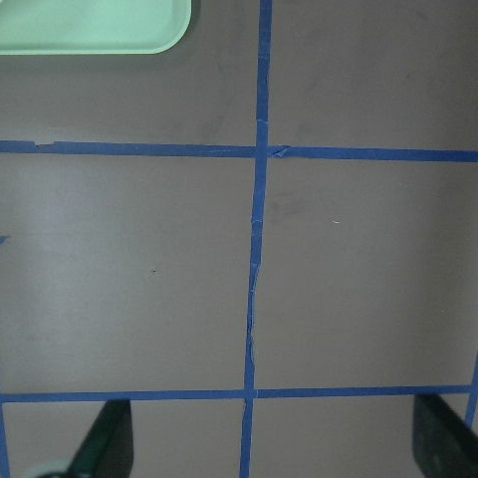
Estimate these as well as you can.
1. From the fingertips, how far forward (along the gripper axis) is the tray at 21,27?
Approximately 21.7 cm
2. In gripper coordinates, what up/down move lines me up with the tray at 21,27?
Up by 20.1 cm
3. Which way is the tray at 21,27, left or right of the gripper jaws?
Left
